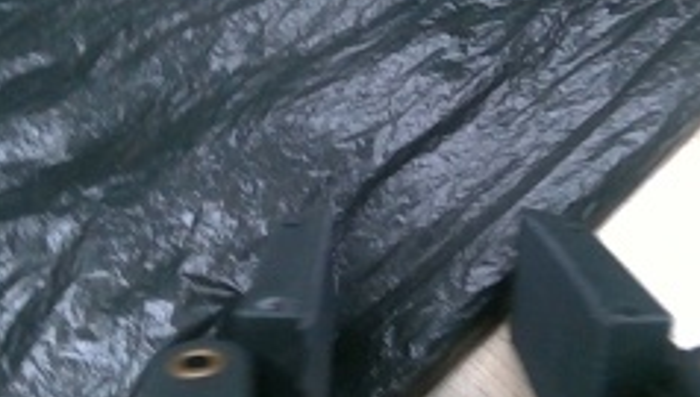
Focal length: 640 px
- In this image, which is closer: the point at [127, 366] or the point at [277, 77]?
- the point at [127, 366]
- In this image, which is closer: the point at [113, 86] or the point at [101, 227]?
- the point at [101, 227]
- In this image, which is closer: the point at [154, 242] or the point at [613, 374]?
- the point at [613, 374]
